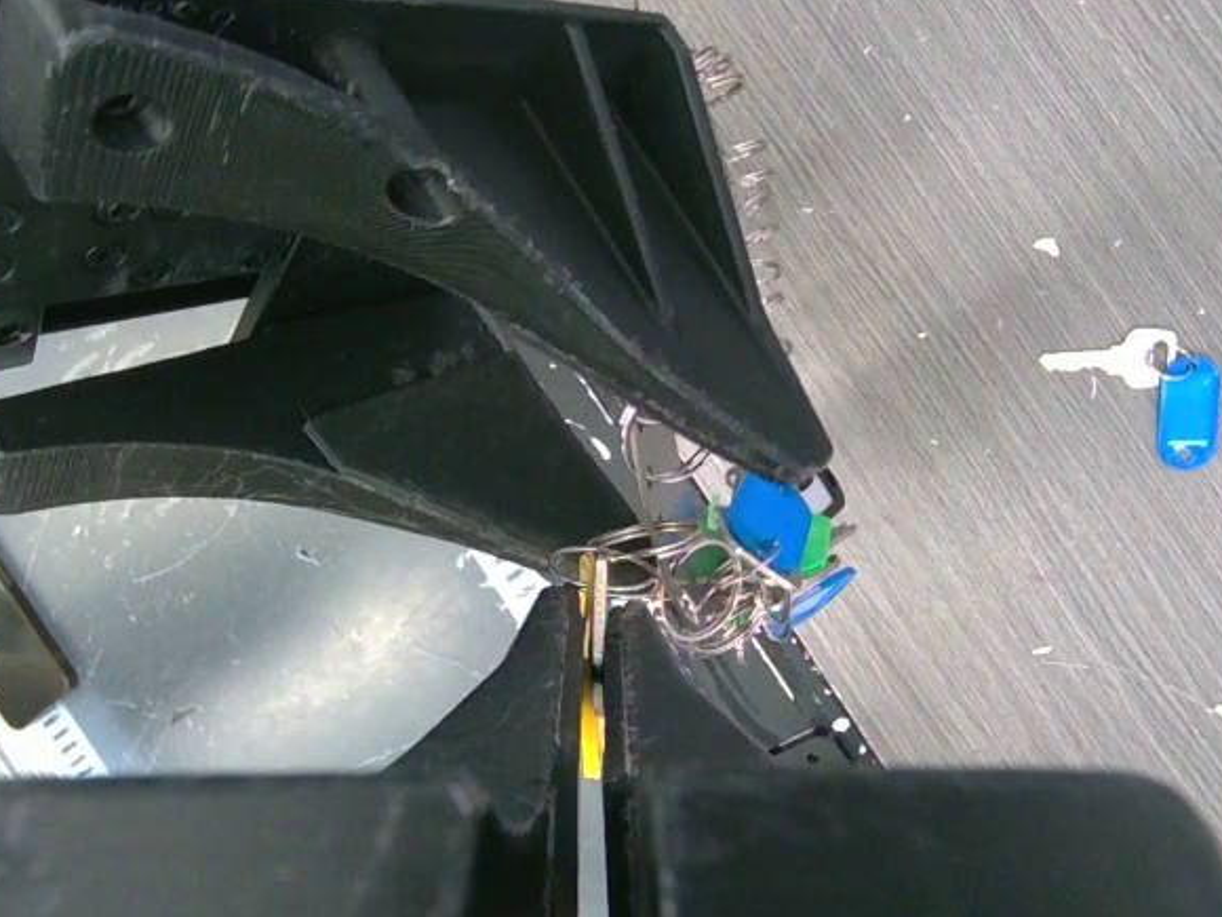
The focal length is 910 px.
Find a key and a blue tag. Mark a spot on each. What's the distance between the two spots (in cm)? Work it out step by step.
Key: at (1132, 361), depth ~ 39.3 cm
Blue tag: at (1195, 378), depth ~ 38.5 cm
Gap across the image ~ 2.4 cm
Depth gap = 39.3 - 38.5 = 0.8 cm
Distance = sqrt(gap across the image**2 + depth gap**2) = sqrt(2.4**2 + 0.8**2) = 2.5 cm
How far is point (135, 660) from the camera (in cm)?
59.5
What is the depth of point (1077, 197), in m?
0.387
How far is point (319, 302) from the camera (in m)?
0.166
